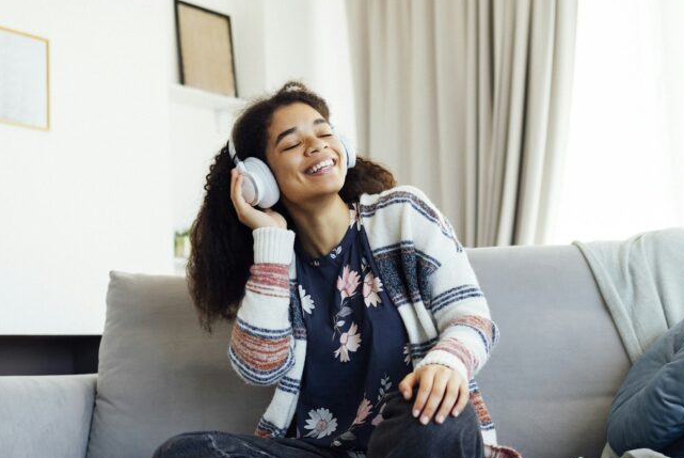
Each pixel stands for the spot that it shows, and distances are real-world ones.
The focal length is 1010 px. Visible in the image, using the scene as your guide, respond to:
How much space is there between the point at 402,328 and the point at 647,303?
0.53m

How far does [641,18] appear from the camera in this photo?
3631 millimetres

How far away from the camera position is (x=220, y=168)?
2091mm

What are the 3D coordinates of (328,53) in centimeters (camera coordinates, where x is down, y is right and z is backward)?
(-78, -6, -459)

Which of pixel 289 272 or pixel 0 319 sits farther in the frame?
pixel 0 319

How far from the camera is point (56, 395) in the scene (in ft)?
6.37

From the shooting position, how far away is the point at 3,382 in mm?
1806

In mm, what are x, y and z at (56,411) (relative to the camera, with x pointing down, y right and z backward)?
(347, -544, -1922)

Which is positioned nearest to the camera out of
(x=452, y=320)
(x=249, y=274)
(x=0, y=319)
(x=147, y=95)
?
(x=452, y=320)

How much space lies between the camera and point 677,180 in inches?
139

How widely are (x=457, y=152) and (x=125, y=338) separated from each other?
2.09 meters

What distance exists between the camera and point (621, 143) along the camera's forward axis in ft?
12.0

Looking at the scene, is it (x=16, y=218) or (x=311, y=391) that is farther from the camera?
(x=16, y=218)

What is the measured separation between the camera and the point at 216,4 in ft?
14.4

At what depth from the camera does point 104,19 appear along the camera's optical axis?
3407 millimetres

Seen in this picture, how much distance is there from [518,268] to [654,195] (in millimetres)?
1643

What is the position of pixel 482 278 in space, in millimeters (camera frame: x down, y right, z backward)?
(101, 289, -2072)

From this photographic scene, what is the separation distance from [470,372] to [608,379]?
458 mm

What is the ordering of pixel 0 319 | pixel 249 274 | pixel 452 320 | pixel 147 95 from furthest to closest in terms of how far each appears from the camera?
pixel 147 95
pixel 0 319
pixel 249 274
pixel 452 320

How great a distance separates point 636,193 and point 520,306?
172 cm

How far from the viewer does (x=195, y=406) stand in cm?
203

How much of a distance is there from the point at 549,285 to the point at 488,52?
1.97m

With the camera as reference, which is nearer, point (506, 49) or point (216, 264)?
point (216, 264)
